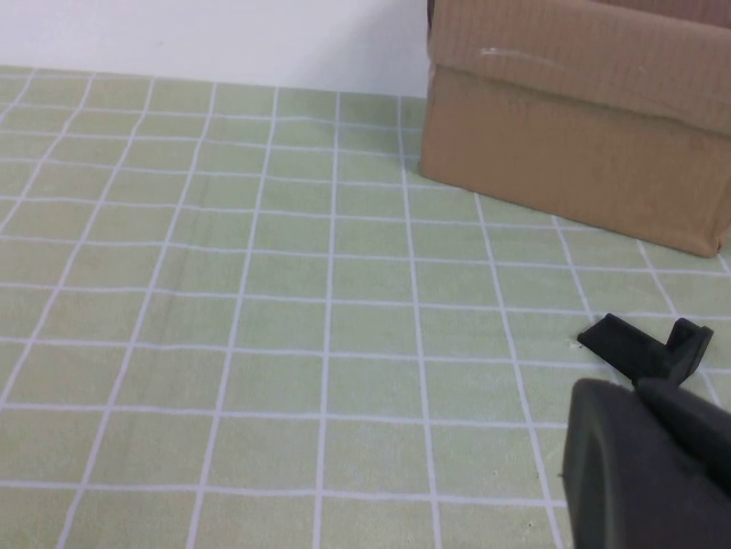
The segment joining the surface at column 96, row 476 and the black bracket @ column 647, row 345 has a length of 26.7 centimetres.
The segment joining the surface at column 611, row 276 and the surface at column 680, row 299 has a length of 3.9 centimetres.
The segment joining the surface at column 666, row 532 and the surface at column 194, row 482 has a length of 25.6 centimetres.
The segment joining the surface at column 38, row 187 and the surface at column 434, row 284 has a length of 26.1 centimetres.
Of the black bracket @ column 647, row 345 and the surface at column 194, row 482, the camera is farther from the black bracket @ column 647, row 345.
